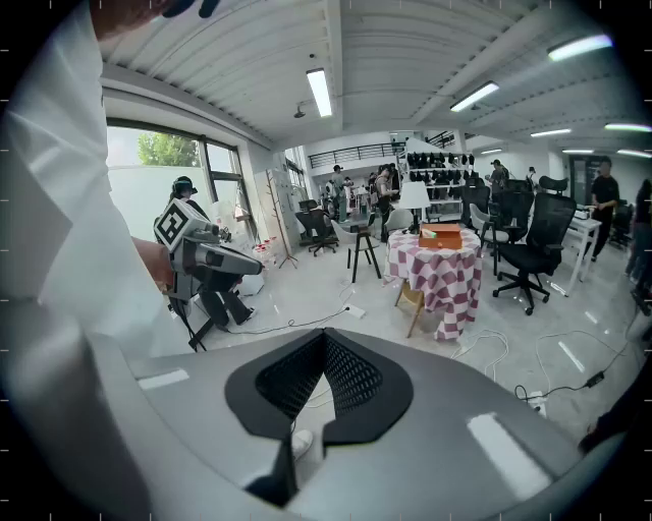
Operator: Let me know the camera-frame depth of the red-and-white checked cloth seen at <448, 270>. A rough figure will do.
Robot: 2 feet.
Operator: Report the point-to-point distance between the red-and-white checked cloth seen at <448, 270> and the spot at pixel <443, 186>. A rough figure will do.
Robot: 12 feet.
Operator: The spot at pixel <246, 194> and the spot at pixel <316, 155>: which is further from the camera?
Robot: The spot at pixel <316, 155>.
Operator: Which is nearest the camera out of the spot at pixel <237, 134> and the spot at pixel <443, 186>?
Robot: The spot at pixel <237, 134>.
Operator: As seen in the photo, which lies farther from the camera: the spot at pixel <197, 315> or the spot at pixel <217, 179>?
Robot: The spot at pixel <217, 179>.
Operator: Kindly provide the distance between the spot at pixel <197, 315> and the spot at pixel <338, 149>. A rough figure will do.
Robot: 21 feet.
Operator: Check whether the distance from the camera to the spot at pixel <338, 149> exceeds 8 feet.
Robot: Yes.
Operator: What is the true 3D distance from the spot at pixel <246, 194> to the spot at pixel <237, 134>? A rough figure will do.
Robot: 4 feet.
